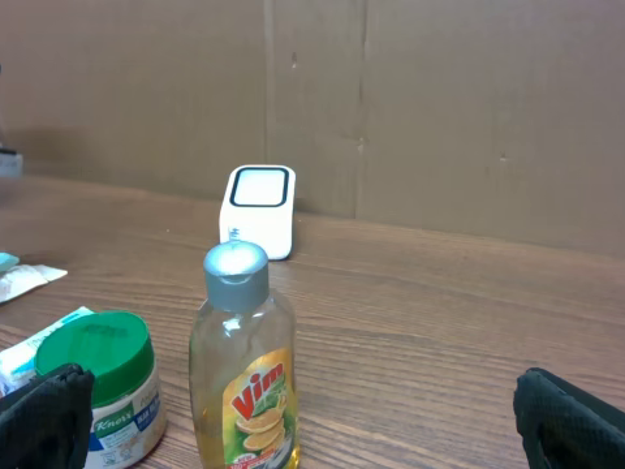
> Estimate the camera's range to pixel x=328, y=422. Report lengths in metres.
That's 0.309m.
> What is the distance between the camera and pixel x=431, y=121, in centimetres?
Maybe 56.2cm.
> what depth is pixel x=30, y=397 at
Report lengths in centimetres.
7.6cm, roughly.
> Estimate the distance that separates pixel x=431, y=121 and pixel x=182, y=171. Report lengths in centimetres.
Just about 42.7cm.
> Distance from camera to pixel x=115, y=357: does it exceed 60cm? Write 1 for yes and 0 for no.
0
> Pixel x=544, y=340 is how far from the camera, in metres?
0.395m or so.
